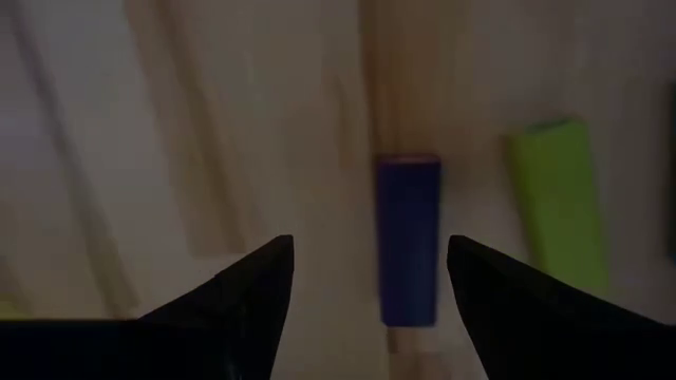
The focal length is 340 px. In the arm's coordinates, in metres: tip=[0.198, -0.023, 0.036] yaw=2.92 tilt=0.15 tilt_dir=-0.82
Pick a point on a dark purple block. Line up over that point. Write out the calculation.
Dark purple block: at (407, 238)
Going straight down, the gripper lands at: (375, 215)
Offset right in the picture ~ 0.013 m
Offset up in the picture ~ -0.009 m
Picture right, in the arm's axes = (cos(yaw), sin(yaw)) = (cos(2.92), sin(2.92)) = (-0.976, 0.220)
Picture up, in the arm's axes = (-sin(yaw), cos(yaw)) = (-0.220, -0.976)
Move = offset right * picture right + offset up * picture up = 0.013 * (-0.976, 0.220) + (-0.009) * (-0.220, -0.976) = (-0.011, 0.012) m
Goal = tip + move = (0.198, -0.023) + (-0.011, 0.012) = (0.187, -0.011) m
Distance to move = sqrt((-0.011)**2 + 0.012**2) = 0.016 m
Lined up before the move (within 0.02 m)? 0.016 < 0.02, so yes
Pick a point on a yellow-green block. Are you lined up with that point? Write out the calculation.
Yellow-green block: at (558, 206)
Going straight down, the gripper lands at: (375, 215)
Offset right in the picture ~ 0.069 m
Offset up in the picture ~ 0.008 m
Picture right, in the arm's axes = (cos(yaw), sin(yaw)) = (cos(2.92), sin(2.92)) = (-0.976, 0.220)
Picture up, in the arm's axes = (-sin(yaw), cos(yaw)) = (-0.220, -0.976)
Move = offset right * picture right + offset up * picture up = 0.069 * (-0.976, 0.220) + 0.008 * (-0.220, -0.976) = (-0.069, 0.007) m
Goal = tip + move = (0.198, -0.023) + (-0.069, 0.007) = (0.129, -0.016) m
Distance to move = sqrt((-0.069)**2 + 0.007**2) = 0.069 m
Lined up (within 0.02 m)? 0.069 >= 0.02, so no
